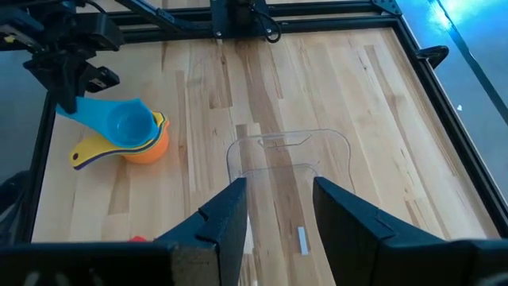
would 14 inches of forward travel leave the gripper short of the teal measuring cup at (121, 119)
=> nope
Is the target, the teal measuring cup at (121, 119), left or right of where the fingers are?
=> left
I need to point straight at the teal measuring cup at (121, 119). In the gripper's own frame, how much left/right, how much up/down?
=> 8.2 inches left, 1.6 inches down
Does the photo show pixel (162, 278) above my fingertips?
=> nope
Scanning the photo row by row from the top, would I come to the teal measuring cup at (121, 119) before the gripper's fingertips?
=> yep
